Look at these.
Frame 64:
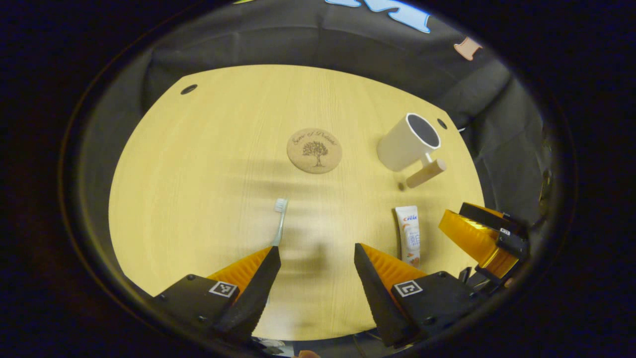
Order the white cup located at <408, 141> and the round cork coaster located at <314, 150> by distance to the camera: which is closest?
The white cup.
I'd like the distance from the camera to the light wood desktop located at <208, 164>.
Roughly 22.0 cm.
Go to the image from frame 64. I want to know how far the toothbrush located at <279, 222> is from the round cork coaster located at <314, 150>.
Roughly 14.4 cm.
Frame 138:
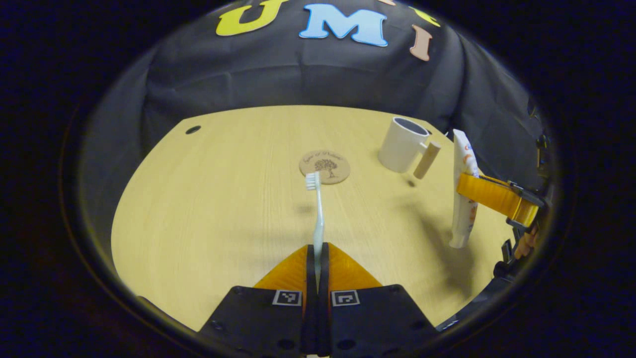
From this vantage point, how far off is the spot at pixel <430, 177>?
Roughly 32.2 cm.
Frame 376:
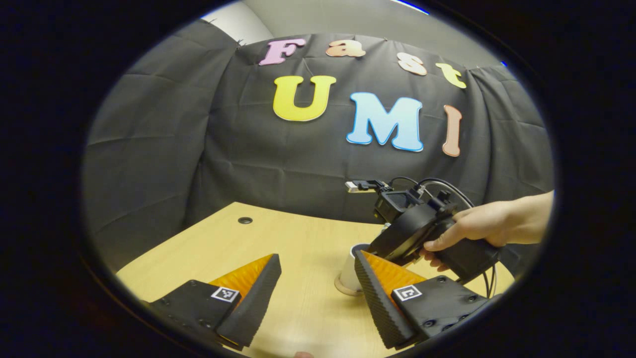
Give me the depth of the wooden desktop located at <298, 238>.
Roughly 52.7 cm.
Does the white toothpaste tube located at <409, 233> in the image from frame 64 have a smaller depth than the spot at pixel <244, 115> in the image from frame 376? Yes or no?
Yes.
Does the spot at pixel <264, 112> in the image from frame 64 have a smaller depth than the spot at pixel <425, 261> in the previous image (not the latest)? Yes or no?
No.
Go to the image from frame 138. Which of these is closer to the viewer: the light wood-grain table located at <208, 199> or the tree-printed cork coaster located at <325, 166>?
The light wood-grain table.
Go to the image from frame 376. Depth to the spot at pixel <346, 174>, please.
Roughly 80.5 cm.
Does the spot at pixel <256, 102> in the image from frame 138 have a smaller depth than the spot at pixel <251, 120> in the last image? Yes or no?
Yes.
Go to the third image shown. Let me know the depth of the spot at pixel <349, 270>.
Roughly 30.3 cm.
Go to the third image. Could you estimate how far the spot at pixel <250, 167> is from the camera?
Roughly 84.3 cm.
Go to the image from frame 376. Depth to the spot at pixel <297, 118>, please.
Roughly 79.5 cm.
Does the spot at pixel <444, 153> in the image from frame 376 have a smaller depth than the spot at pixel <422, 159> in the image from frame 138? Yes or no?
No.
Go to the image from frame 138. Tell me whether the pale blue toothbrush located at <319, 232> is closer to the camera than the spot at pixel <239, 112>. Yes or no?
Yes.
